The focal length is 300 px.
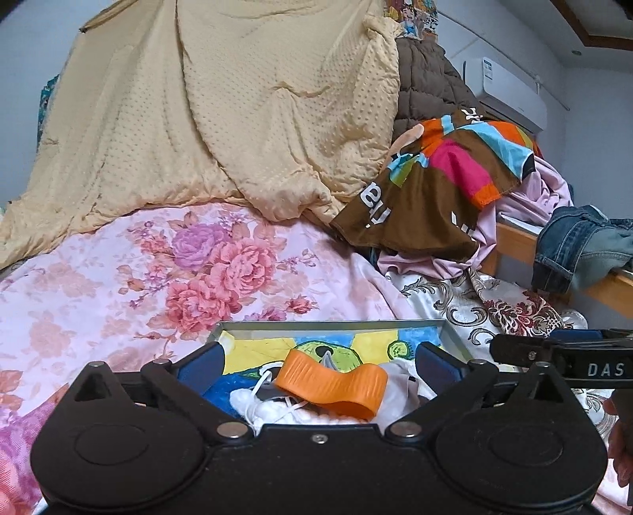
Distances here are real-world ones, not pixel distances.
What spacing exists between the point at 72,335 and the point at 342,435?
434 mm

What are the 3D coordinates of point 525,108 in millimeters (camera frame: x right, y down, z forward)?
(1248, -999, 1265)

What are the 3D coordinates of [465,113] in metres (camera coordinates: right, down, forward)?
(0.389, -0.428, 0.642)

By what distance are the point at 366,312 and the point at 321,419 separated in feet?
0.92

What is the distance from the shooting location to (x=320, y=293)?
1.753 feet

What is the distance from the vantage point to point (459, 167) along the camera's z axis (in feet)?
1.68

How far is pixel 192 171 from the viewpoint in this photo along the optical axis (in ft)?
2.10

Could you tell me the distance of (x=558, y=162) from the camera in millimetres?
1798

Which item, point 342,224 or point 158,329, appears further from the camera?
point 342,224

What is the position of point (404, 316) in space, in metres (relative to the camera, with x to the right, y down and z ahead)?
(0.136, 0.070, 0.464)

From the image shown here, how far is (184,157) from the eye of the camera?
0.65 metres

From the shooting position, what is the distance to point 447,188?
523 mm

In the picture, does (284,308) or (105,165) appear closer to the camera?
(284,308)

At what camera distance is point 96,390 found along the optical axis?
7.2 cm

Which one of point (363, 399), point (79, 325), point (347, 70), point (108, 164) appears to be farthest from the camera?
point (347, 70)

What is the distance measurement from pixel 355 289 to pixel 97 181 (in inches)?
26.73

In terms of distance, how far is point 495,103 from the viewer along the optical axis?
1.20 m

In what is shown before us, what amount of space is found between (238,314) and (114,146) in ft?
1.87

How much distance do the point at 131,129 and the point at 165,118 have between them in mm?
110

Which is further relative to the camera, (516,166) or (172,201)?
(172,201)

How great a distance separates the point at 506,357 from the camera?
0.492ft

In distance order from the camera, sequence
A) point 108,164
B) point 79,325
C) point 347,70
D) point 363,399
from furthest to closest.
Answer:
point 347,70
point 108,164
point 79,325
point 363,399

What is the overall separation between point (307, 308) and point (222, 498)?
18.01 inches
